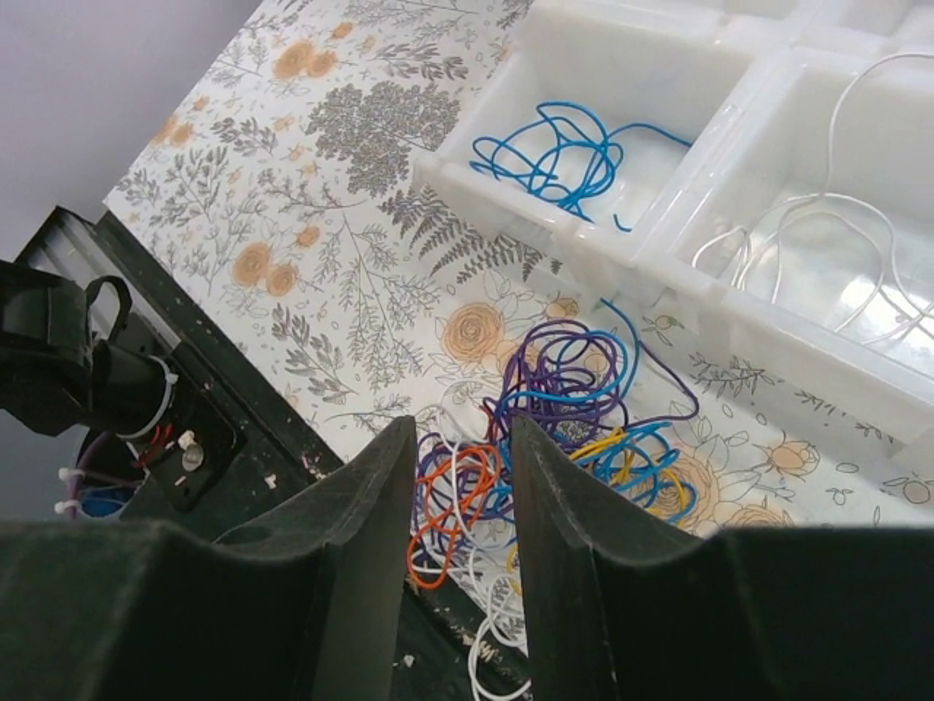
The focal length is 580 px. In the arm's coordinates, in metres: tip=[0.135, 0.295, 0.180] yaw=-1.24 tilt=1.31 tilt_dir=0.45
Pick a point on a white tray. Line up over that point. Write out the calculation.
White tray: pixel (745, 79)
Going straight down, the gripper lands at: (602, 515)
Gap right in the image ≈ 0.097 m
Gap up in the image ≈ 0.169 m
Image right, in the arm's axes = (cos(yaw), sin(yaw)) = (cos(-1.24), sin(-1.24)) = (0.325, -0.946)
Image up, in the arm's axes = (-sin(yaw), cos(yaw)) = (0.946, 0.325)
Move = gap right · image right + gap up · image up = 0.097 · (0.325, -0.946) + 0.169 · (0.946, 0.325) = (0.191, -0.037) m
Target = tip + move = (0.135, 0.295) + (0.191, -0.037) = (0.326, 0.258) m
Length of the move = √(0.191² + (-0.037)²) = 0.195 m
Lined up before the move (within 0.02 m)? 0.195 ≥ 0.02, so no
